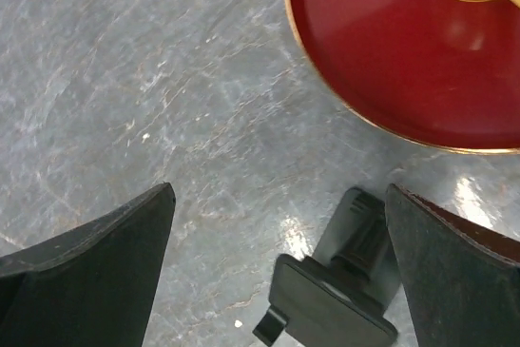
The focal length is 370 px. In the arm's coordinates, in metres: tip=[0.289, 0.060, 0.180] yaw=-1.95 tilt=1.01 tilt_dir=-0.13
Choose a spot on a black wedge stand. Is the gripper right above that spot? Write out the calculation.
Black wedge stand: at (330, 298)
Going straight down, the gripper lands at: (356, 182)
Offset right in the image ≈ 0.009 m (measured in the arm's xy plane; from this camera angle, the point appears left of the landing spot)
Offset up in the image ≈ -0.053 m
Image right, in the arm's axes = (cos(yaw), sin(yaw)) = (cos(-1.95), sin(-1.95)) = (-0.370, -0.929)
Image up, in the arm's axes = (-sin(yaw), cos(yaw)) = (0.929, -0.370)
Move = offset right × image right + offset up × image up = 0.009 × (-0.370, -0.929) + (-0.053) × (0.929, -0.370) = (-0.053, 0.011) m
Target = tip + move = (0.289, 0.060) + (-0.053, 0.011) = (0.236, 0.071) m
Distance to move = √((-0.053)² + 0.011²) = 0.054 m
Lined up (within 0.02 m)? 0.054 ≥ 0.02, so no
